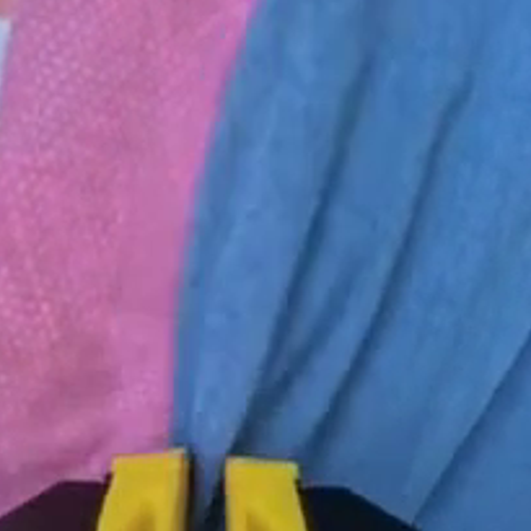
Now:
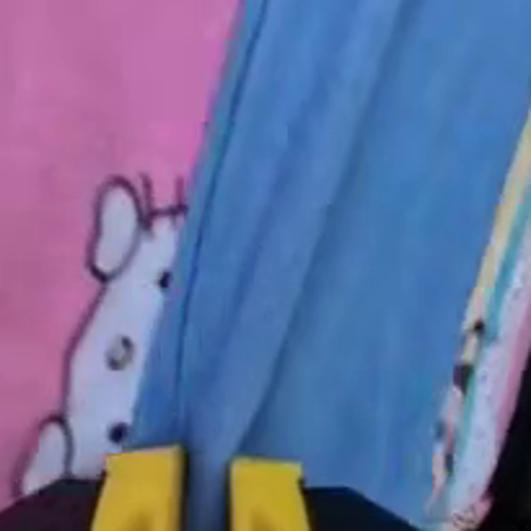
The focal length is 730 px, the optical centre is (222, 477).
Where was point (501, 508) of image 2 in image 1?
out of view
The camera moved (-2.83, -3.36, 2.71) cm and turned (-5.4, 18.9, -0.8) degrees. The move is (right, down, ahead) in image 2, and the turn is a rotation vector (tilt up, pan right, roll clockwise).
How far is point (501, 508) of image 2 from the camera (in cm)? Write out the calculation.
Same point in image 1: out of view, so can't triangulate
Depth by eye ≈ 83.7 cm
